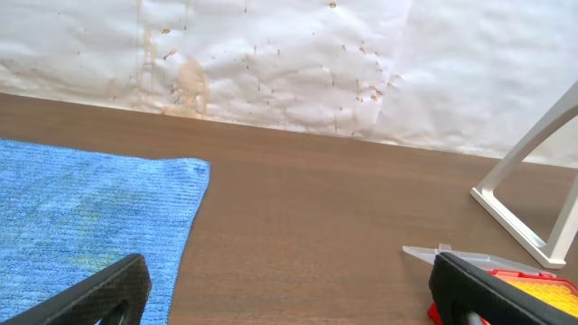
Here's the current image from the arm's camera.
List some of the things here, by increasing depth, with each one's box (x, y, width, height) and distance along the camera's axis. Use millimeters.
1. blue towel: [0, 139, 210, 186], 320 mm
2. white plastic stand: [471, 82, 107, 187], 375 mm

